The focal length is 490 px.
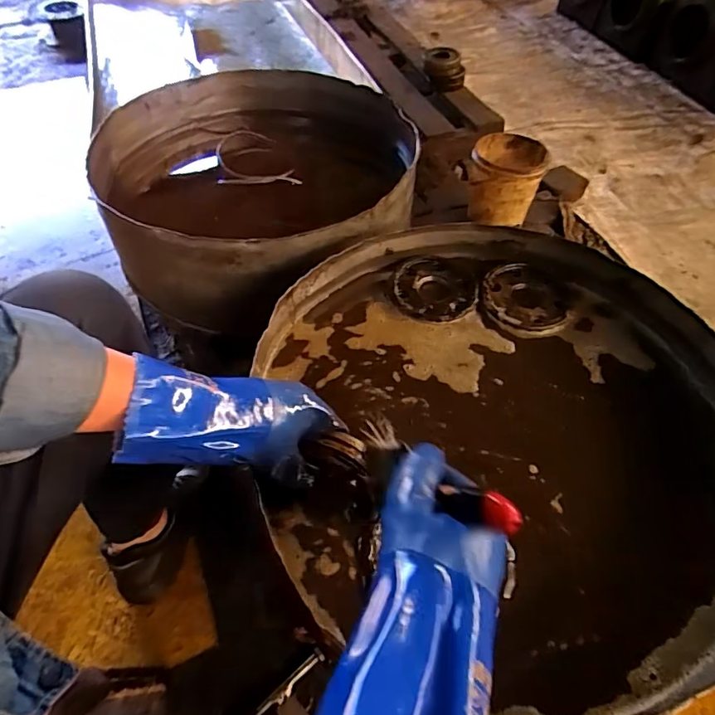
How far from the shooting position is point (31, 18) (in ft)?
6.008

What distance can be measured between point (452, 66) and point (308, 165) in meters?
0.525

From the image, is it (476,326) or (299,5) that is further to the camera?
(299,5)

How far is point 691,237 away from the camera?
1.123 meters

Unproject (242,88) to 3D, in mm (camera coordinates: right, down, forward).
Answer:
(-226, -529, 972)

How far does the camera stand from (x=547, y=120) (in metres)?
1.368

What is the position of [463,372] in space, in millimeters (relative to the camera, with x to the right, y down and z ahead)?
(126, 18, 591)

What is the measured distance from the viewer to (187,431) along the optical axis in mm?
384

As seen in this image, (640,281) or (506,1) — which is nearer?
(640,281)

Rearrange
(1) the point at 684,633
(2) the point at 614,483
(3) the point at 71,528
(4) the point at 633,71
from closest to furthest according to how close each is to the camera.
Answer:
(1) the point at 684,633 < (2) the point at 614,483 < (3) the point at 71,528 < (4) the point at 633,71

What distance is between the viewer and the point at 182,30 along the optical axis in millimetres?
1678

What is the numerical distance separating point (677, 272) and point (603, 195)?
26.8 cm

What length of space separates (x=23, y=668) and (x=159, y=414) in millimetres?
195

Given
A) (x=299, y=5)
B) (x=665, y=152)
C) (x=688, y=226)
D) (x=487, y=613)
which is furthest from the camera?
(x=299, y=5)

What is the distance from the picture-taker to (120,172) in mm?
961

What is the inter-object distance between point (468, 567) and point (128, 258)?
0.654 m

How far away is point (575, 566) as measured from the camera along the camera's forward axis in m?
0.466

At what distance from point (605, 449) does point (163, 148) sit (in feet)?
3.043

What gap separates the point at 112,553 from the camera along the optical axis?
2.122 feet

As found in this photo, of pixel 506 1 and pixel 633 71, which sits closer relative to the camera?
pixel 633 71

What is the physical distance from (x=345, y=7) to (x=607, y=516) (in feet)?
5.689

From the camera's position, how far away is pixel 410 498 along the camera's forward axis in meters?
0.321

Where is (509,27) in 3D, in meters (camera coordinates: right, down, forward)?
(0.503, -1.089, 1.632)
